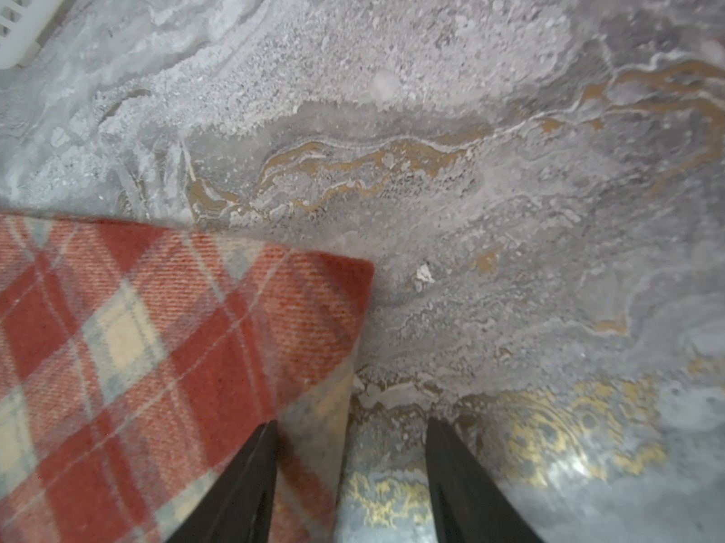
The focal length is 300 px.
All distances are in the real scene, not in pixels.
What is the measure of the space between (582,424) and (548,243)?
0.054 metres

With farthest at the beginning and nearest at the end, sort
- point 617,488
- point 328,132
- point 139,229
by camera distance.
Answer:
point 139,229 > point 328,132 > point 617,488

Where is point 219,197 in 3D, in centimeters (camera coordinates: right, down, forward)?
(-6.7, -3.2, 14.1)

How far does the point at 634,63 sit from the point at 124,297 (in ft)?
0.730

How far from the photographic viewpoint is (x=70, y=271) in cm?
15.9

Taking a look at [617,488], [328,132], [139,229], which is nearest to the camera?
[617,488]

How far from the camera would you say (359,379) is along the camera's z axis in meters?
0.118

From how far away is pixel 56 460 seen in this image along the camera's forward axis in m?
0.149

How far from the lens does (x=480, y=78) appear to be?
0.371 ft

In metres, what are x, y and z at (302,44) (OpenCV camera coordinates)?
(-0.027, -0.096, 0.136)

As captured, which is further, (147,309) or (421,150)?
(147,309)

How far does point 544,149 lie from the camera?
10.5cm

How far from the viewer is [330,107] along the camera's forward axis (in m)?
0.129

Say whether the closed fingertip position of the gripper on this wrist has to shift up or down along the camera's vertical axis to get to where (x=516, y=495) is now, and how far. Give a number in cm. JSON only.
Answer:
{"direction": "down", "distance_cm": 1.8}

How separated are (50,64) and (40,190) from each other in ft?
0.252

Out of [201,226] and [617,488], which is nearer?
[617,488]

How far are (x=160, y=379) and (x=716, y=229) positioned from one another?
207 millimetres

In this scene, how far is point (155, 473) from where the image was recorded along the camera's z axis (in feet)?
0.435

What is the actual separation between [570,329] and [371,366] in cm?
6.8

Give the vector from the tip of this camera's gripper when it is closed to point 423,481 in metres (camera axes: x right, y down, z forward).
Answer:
(0.022, 0.019, 0.013)

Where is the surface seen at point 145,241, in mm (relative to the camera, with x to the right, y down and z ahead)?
(-106, -14, 147)

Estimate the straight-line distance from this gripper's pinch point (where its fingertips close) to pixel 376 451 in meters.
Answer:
0.023

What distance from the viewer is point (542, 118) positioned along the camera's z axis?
10.6cm

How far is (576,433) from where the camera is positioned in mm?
97

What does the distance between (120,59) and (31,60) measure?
0.263 ft

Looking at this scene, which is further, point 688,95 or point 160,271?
point 160,271

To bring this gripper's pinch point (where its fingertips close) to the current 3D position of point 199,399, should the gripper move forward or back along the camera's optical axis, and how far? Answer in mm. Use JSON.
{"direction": "forward", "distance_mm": 33}
